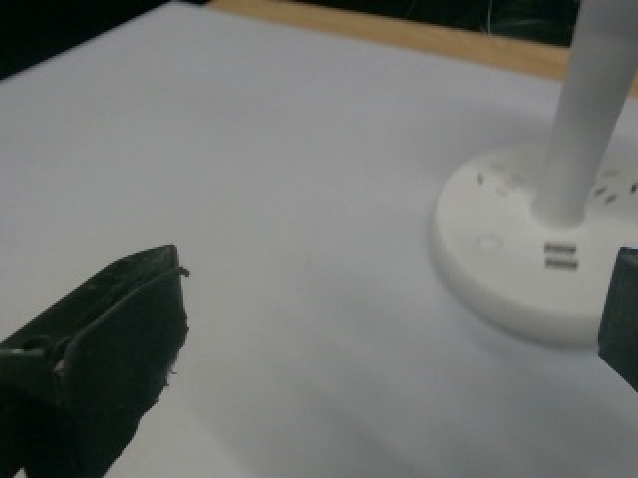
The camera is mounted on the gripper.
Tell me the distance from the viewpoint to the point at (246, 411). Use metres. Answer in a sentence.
The camera is separated from the point at (246, 411) by 0.193m.
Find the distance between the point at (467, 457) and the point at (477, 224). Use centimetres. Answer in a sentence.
A straight line from the point at (467, 457) to the point at (477, 224) would be 10.2cm long.
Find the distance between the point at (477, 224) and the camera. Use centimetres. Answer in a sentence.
The point at (477, 224) appears at a camera distance of 20.5cm.
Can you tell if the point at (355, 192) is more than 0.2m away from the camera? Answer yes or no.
yes
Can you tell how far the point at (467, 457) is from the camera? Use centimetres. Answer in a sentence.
The distance between the lens and the point at (467, 457) is 16.4cm.
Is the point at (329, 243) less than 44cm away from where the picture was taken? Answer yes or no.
yes
